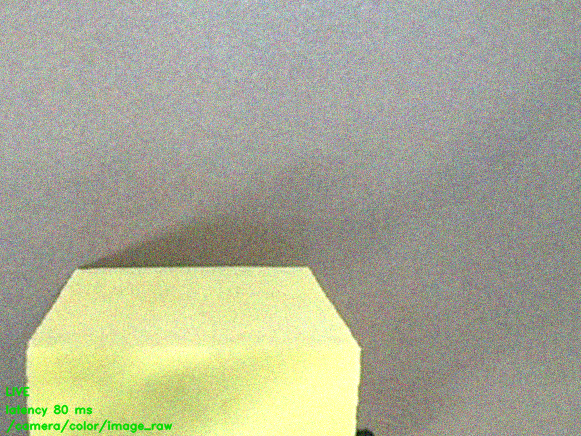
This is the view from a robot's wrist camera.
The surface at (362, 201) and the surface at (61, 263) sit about 8.2 cm from each other.
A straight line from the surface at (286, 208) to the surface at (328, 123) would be 2.5 cm long.
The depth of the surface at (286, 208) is 18.3 cm.
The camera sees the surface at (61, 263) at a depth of 17.6 cm.
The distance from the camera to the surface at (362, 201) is 18.6 cm.
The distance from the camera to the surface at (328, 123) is 18.1 cm.
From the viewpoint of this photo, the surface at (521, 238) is 19.5 cm away.
